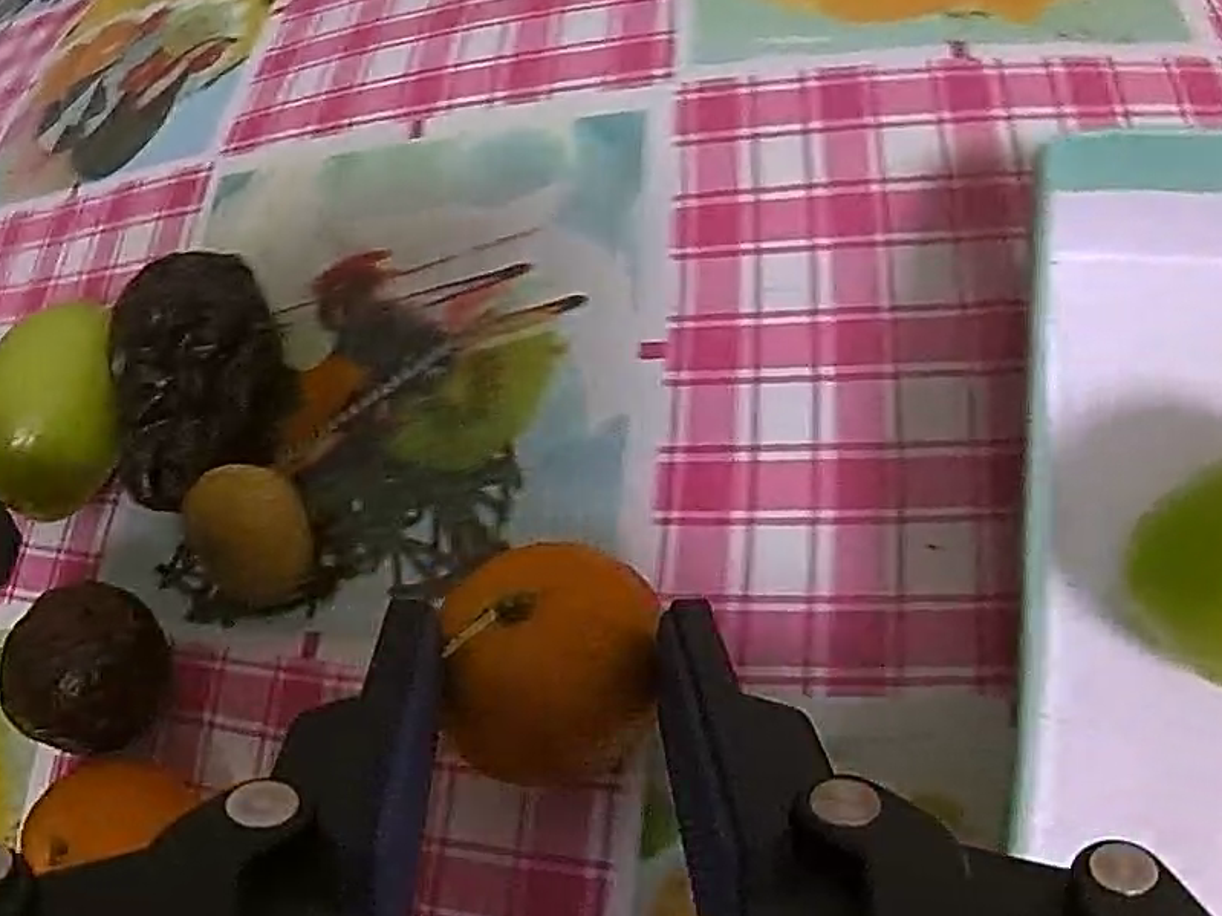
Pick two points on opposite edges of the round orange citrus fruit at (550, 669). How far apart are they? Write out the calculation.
Actual size: about 3.3 cm
Opposite edges: (550, 543), (550, 783)
Size in pixels = 783 - 543 = 240 px
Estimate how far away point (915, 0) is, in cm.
18.2
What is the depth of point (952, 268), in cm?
15.6
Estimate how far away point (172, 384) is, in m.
0.176
